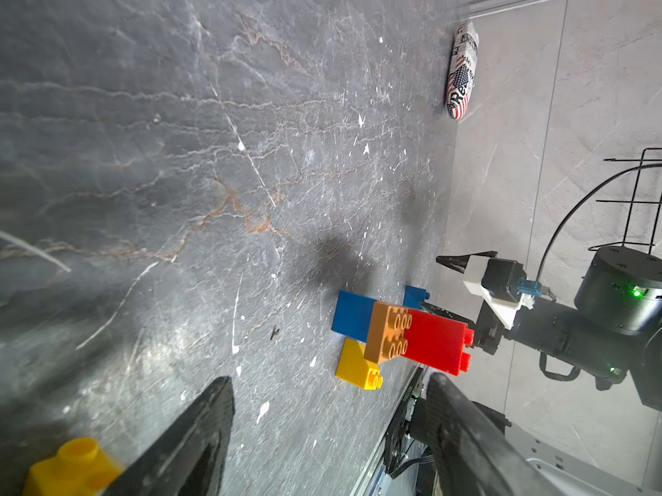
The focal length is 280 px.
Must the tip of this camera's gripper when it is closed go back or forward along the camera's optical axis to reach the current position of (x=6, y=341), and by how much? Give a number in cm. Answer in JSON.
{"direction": "back", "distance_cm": 2.5}

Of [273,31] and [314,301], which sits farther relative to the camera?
[314,301]

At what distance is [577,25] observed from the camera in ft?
1.80

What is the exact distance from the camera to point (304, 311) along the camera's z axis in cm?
18.9

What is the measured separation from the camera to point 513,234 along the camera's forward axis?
0.66 m

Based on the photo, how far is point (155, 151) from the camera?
95 mm

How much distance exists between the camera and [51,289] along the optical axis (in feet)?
0.26

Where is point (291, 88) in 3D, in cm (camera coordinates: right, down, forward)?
(-2.2, -8.1, 14.8)

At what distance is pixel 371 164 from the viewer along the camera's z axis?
25.0 centimetres

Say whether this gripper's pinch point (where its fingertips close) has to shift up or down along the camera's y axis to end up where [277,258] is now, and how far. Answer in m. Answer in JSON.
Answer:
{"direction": "up", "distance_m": 0.041}

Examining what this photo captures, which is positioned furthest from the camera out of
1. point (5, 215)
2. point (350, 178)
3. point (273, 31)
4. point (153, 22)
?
point (350, 178)

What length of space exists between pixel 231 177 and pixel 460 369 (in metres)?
0.19

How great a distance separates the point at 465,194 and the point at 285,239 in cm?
65.8

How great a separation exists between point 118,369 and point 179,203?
0.188 ft

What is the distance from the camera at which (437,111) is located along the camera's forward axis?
44.4 cm

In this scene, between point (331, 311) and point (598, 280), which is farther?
point (598, 280)

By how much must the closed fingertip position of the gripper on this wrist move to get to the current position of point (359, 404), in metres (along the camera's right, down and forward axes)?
(0.031, 0.112, 0.211)

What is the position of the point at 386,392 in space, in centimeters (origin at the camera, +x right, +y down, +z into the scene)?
(7.6, 18.5, 39.1)

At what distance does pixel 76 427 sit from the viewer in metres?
0.09

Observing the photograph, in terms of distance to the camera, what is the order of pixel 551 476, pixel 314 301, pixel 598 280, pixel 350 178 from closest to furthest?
pixel 314 301 → pixel 350 178 → pixel 598 280 → pixel 551 476

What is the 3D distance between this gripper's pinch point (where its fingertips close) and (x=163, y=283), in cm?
7.2

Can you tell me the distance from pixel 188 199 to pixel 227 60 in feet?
0.19

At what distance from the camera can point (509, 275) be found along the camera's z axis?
0.869 ft

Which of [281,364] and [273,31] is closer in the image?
[273,31]

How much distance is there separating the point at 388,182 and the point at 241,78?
199 mm

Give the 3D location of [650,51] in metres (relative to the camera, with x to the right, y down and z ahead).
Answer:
(0.590, -0.341, 0.504)

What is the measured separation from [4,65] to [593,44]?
837mm
